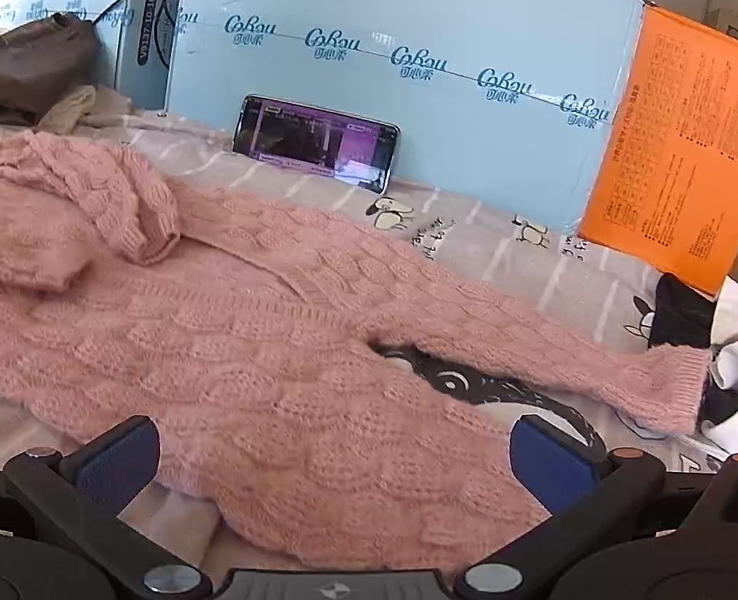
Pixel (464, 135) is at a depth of 0.528m.
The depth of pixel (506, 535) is 0.167m.
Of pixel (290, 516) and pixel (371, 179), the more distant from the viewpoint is pixel (371, 179).
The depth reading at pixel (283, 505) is 0.159m.
